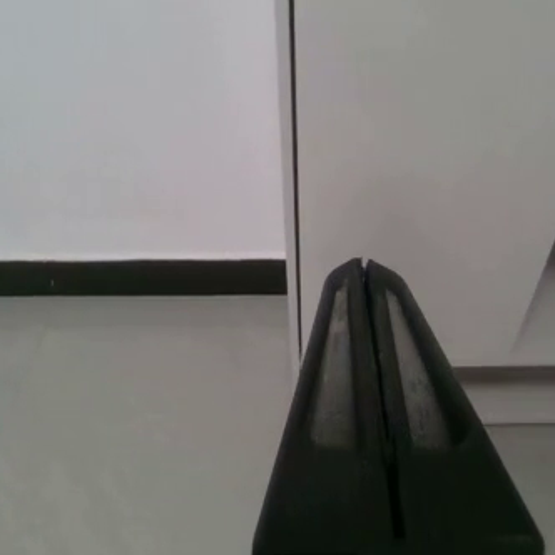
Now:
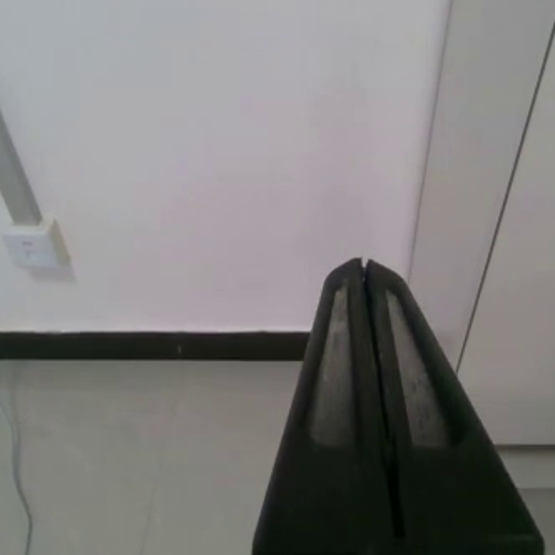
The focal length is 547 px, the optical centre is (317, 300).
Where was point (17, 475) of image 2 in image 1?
out of view
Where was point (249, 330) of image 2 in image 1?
[122, 259]
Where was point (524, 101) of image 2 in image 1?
out of view
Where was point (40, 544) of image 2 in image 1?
out of view
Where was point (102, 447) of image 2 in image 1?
out of view
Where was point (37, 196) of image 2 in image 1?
out of view
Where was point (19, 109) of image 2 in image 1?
out of view
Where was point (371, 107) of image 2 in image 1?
out of view
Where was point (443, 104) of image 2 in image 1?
out of view
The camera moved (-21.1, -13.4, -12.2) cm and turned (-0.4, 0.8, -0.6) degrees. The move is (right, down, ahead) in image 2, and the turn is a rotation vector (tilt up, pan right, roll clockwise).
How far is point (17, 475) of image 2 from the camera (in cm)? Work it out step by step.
In image 1: out of view, so can't triangulate
Depth by eye ~ 90.9 cm
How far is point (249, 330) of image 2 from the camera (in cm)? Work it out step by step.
In image 1: (122, 259)
Lens distortion: small
Corrected for the turn = (122, 259) rotated by (0.4, -0.8, 0.6) degrees = (114, 253)
Parallax in x = 114 - 249 = -135 px
Pixels from centre = 114 - 317 = -203 px
Depth = (focal length * move right - pixels from centre * move ahead) / parallax = (547 * (-21.1) - (-203) * (-12.2)) / (-135) = (-11541.7 - 2476.6) / (-135) = -14018.3 / (-135) = 103.8 cm
